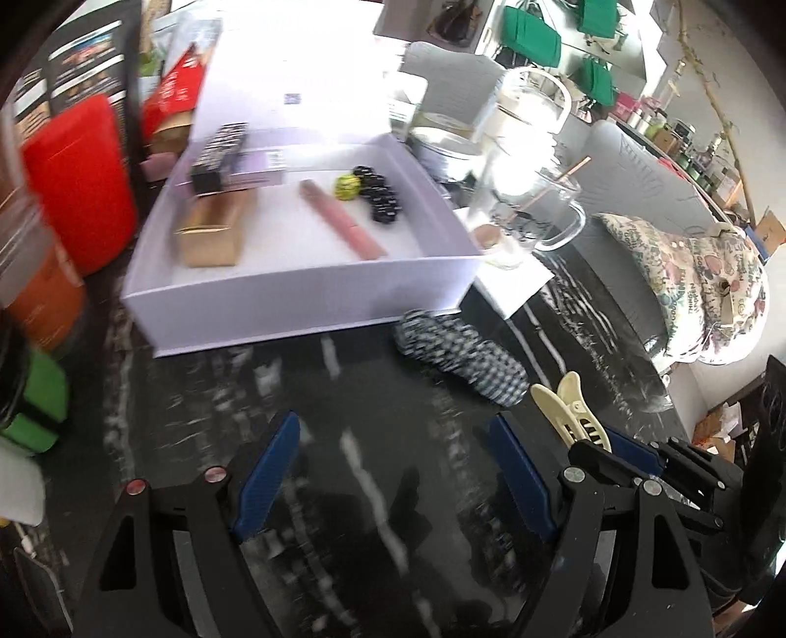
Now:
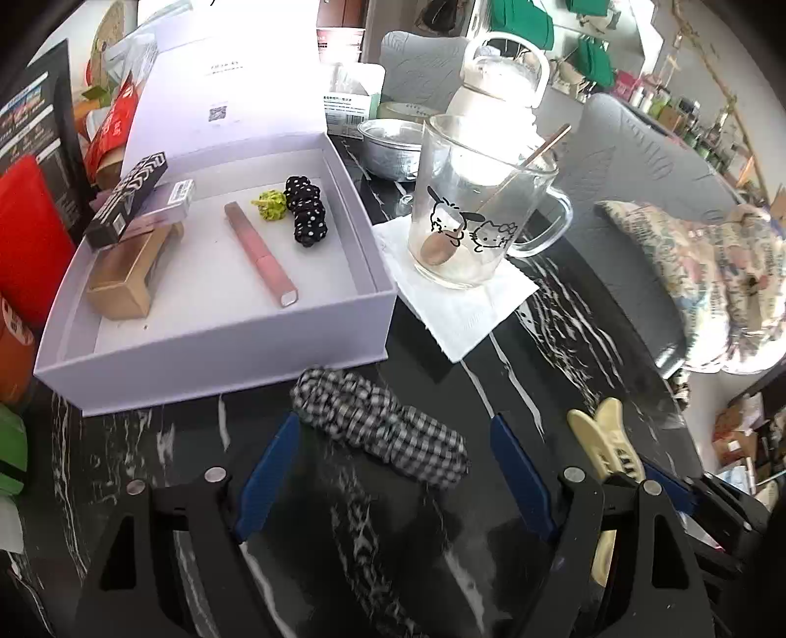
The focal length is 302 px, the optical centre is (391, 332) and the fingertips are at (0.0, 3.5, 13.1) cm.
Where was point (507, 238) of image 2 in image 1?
[542, 233]
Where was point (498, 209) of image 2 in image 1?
[540, 211]
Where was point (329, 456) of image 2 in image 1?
[423, 381]
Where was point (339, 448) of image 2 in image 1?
[432, 375]
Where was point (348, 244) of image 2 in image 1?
[421, 224]
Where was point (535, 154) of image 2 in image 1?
[563, 174]
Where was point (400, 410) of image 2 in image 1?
[484, 342]
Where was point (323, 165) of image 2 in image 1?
[387, 159]
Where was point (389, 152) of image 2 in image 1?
[439, 157]
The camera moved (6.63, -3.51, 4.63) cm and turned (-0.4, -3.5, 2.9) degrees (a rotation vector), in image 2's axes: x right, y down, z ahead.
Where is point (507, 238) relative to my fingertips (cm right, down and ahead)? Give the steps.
Same point in image 1: (542, 233)
Lens distortion: too large to triangulate
Estimated depth: about 17.3 cm
Right of the camera: about 7.2 cm
Down from the camera: about -5.9 cm
From the fingertips = (right, down, depth) - fingertips = (7.2, -5.9, 17.3) - (0.0, 3.5, 13.1) = (7.2, -9.4, 4.2) cm
Between the fingers? no
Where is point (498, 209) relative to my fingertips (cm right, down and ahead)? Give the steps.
Same point in image 1: (540, 211)
Lens distortion: too large to triangulate
Estimated depth: about 15.0 cm
Right of the camera: about 5.9 cm
Down from the camera: about -6.8 cm
From the fingertips = (right, down, depth) - fingertips = (5.9, -6.8, 15.0) - (0.0, 3.5, 13.1) = (5.9, -10.3, 1.9) cm
Between the fingers? no
